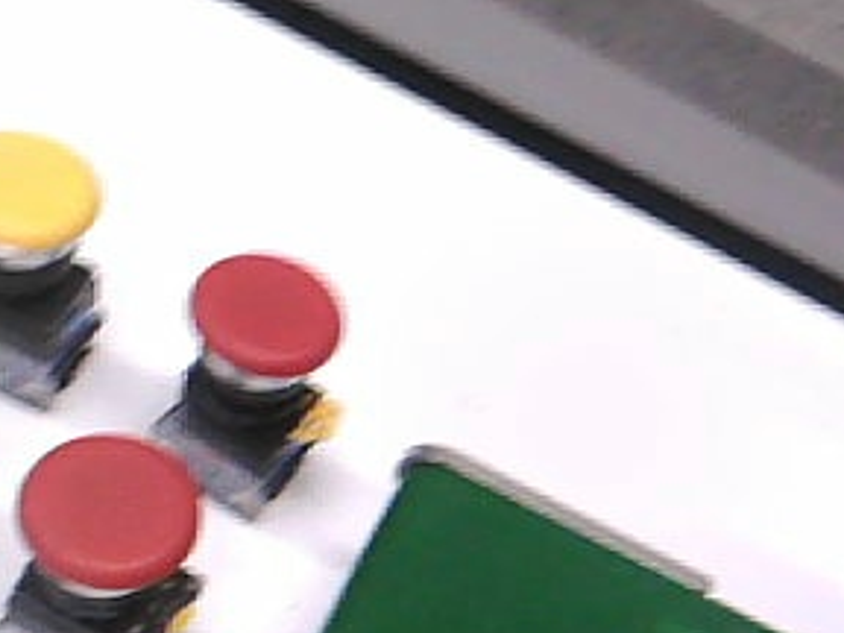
Input: 1cm of clearance, enough for the red button seen at (109,502)? Reply YES or NO.
Output: NO
Input: How far from the camera would you say the red button seen at (109,502) is? Roughly is fine. Tell me briefly.
Output: About 31cm.
